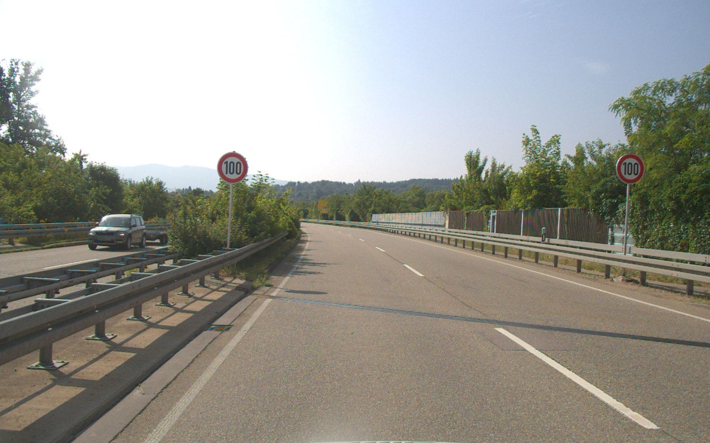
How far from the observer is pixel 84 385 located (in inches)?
208

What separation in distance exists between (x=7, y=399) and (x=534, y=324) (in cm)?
718

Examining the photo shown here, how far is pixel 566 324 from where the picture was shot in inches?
369

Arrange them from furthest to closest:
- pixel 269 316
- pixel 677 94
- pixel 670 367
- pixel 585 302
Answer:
pixel 677 94 → pixel 585 302 → pixel 269 316 → pixel 670 367

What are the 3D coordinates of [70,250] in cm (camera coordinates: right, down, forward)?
(-1299, 127, 2788)

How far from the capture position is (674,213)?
59.7 ft

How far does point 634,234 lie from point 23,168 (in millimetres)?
39191

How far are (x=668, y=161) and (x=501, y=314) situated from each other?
1158 cm

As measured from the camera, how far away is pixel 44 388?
204 inches

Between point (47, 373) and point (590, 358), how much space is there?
570cm

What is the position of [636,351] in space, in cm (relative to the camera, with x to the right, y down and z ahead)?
(341, 150, 735)

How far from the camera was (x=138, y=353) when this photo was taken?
6.58m

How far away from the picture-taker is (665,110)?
65.2 ft

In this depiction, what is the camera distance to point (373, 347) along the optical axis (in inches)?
292

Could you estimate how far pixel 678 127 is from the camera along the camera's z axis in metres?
18.5

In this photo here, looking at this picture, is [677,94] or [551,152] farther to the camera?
[551,152]

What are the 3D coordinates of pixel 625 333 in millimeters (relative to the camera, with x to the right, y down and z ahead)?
(3845, 1517, 8596)

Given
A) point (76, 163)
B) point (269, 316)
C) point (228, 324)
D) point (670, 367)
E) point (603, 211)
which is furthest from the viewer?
point (76, 163)

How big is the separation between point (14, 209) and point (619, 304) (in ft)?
116

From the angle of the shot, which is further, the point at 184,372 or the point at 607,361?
the point at 607,361

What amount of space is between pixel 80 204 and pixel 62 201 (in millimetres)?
2026

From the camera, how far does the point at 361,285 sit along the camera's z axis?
14636mm

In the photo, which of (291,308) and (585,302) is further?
(585,302)
